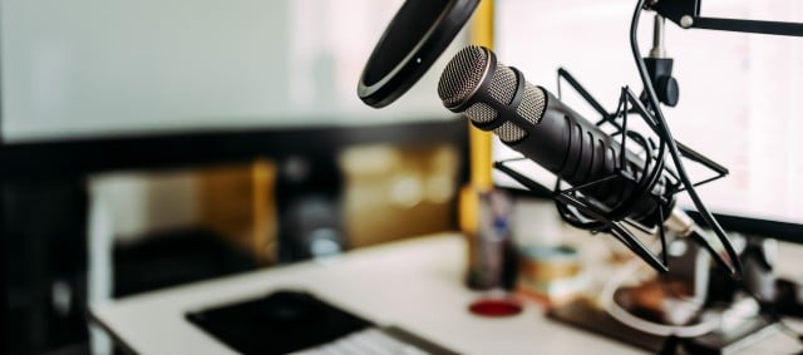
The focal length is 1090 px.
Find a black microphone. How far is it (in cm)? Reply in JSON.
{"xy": [553, 136], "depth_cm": 72.5}
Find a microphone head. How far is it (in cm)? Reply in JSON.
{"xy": [488, 94], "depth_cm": 68.3}
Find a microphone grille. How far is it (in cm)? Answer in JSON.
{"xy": [463, 75], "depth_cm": 68.3}
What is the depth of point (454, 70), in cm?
69.0
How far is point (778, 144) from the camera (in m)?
0.841
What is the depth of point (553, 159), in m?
0.738
